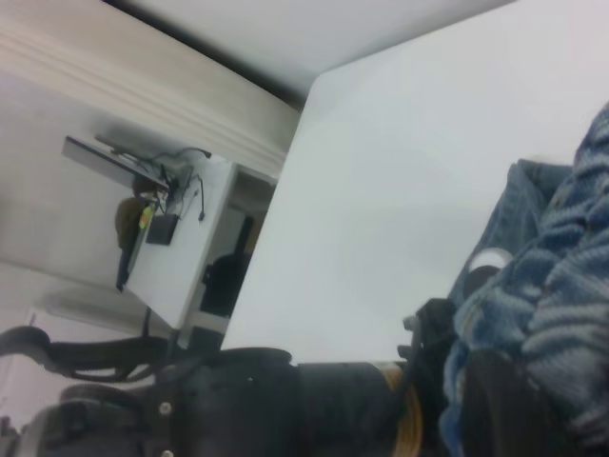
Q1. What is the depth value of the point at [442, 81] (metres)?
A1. 0.6 m from the camera.

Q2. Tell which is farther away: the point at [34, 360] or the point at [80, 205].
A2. It would be the point at [80, 205].

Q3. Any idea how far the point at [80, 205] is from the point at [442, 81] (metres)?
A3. Looks like 2.5 m.

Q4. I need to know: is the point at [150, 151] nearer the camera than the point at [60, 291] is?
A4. yes

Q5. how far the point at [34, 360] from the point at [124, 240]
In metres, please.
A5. I get 0.8 m.

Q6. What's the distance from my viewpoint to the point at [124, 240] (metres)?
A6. About 2.9 m.

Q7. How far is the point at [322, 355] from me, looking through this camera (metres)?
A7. I'd say 0.7 m.

